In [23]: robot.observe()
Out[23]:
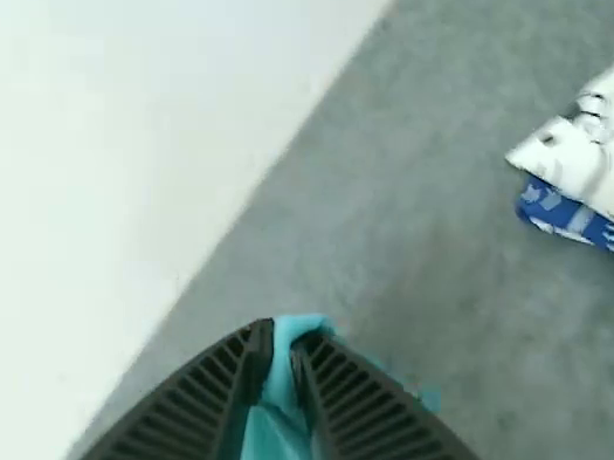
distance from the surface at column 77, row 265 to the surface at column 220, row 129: 18.1 cm
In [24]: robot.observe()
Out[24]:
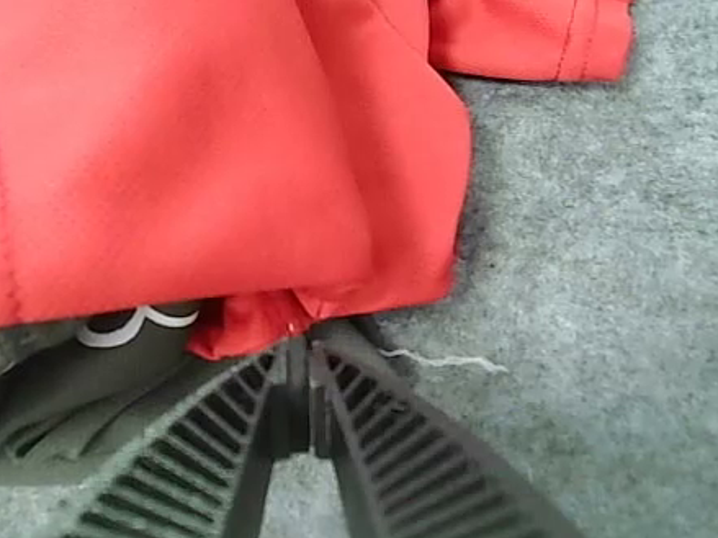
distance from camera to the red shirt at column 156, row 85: 12.7 cm
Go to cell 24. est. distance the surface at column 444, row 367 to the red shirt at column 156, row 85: 10.5 cm
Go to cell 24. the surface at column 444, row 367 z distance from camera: 19.3 cm
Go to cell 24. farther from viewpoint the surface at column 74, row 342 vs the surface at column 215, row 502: the surface at column 74, row 342
